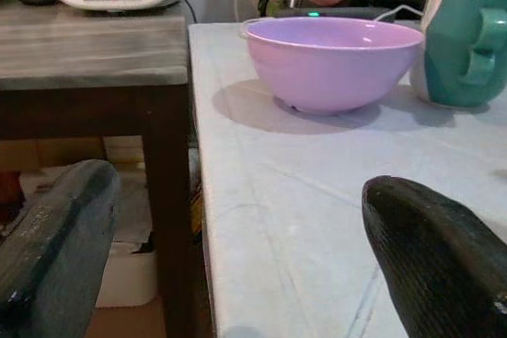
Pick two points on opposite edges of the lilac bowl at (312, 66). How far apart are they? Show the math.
Real size ~ 11.7 cm
Endpoints: (255, 66), (409, 66)
Apparent size = 409 - 255 = 154 px
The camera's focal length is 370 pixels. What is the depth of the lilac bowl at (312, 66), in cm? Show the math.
Distance from the camera = focal length * real size / apparent size = 370 * 11.7 / 154 = 28.1 cm
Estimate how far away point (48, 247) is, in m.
0.062
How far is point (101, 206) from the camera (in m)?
0.085
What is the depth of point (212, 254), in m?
0.176
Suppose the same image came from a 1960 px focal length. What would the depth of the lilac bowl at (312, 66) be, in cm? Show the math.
Distance from the camera = focal length * real size / apparent size = 1960 * 11.7 / 154 = 148.9 cm
